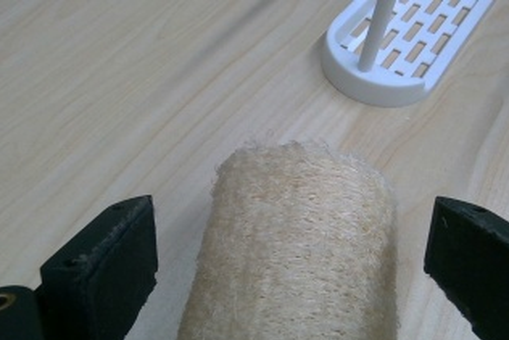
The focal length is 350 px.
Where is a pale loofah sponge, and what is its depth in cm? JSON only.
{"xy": [287, 324], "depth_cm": 8.0}
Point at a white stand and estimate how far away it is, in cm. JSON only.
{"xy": [376, 74], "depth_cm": 17.7}
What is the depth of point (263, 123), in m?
0.183
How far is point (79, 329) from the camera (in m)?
0.063
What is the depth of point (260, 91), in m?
0.194
